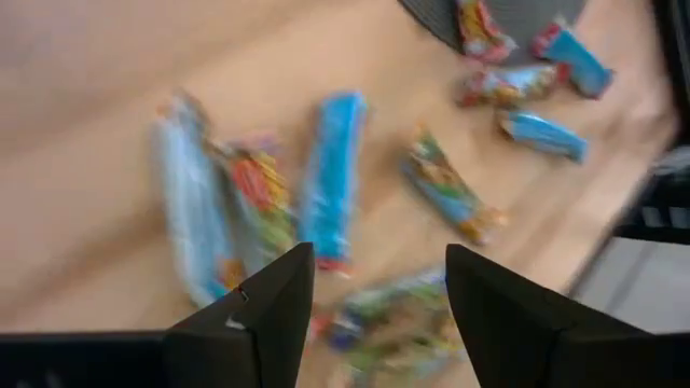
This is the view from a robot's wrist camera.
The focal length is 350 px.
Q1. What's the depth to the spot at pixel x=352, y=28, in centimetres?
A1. 23.6cm

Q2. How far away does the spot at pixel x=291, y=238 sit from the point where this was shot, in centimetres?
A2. 20.9cm

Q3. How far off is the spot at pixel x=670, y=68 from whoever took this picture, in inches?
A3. 18.8in

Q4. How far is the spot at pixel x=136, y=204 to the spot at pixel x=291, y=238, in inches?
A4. 3.3in

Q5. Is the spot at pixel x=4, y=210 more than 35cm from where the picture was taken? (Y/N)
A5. N

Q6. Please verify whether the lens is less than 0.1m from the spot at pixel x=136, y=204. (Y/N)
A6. N

